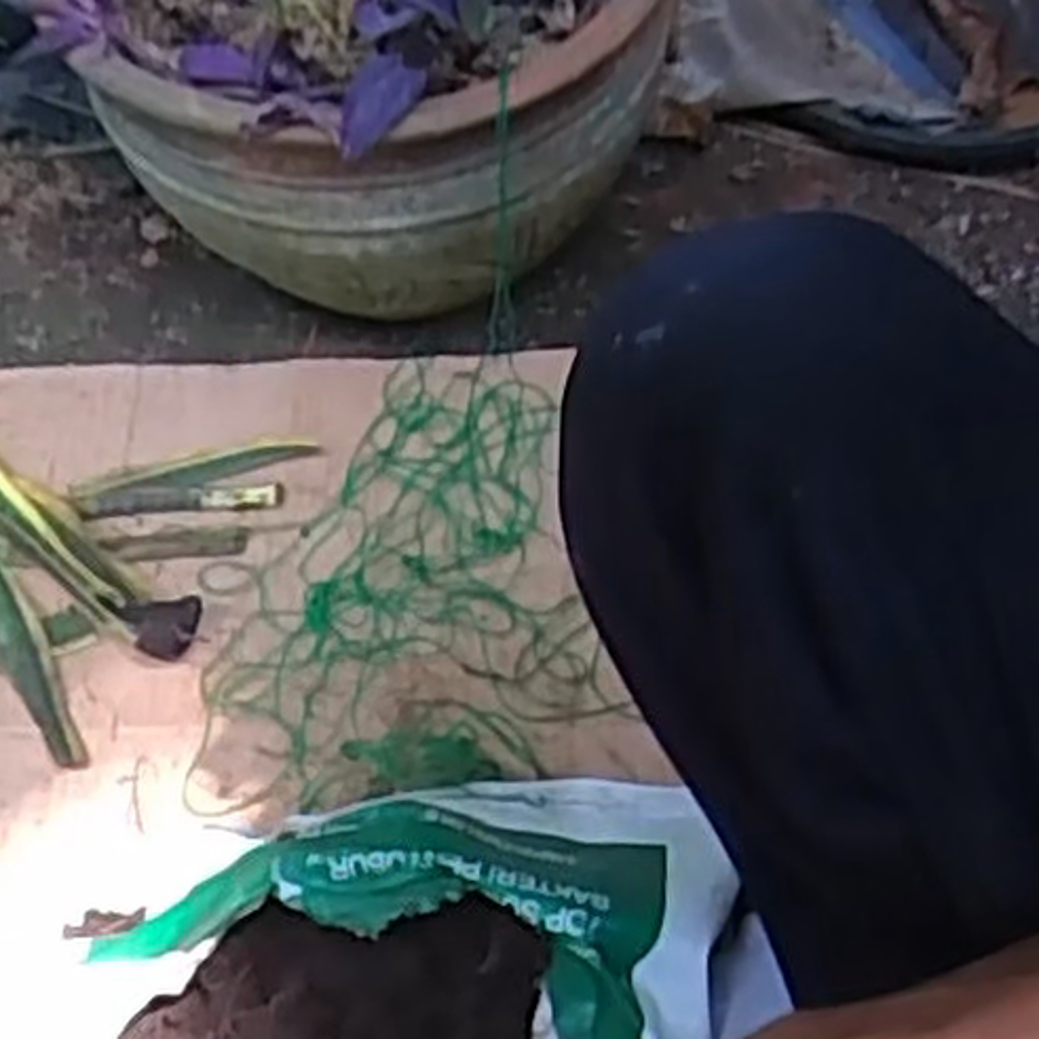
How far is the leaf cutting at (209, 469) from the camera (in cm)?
81.9
